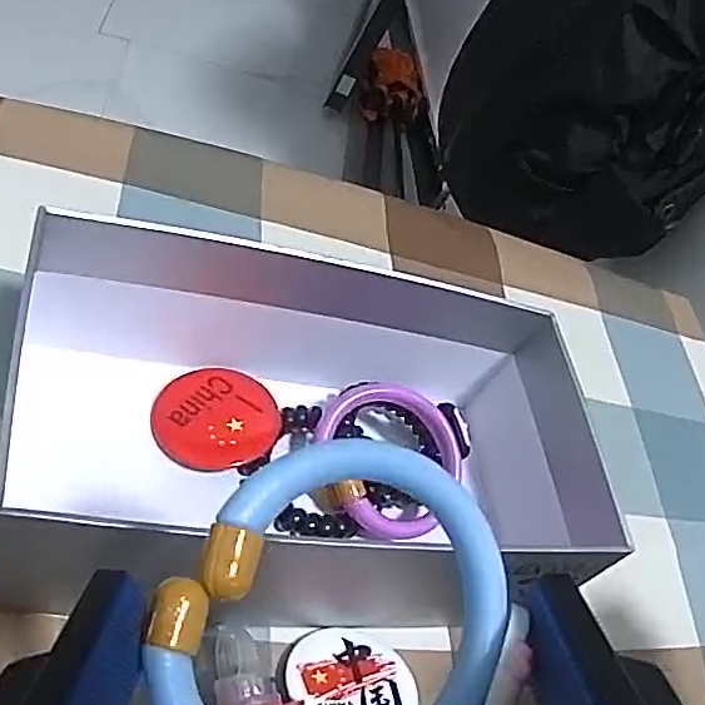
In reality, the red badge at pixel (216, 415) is 1.6 inches wide.
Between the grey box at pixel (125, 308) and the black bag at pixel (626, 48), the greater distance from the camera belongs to the black bag.
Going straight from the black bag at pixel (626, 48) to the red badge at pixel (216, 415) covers 16.3 inches.
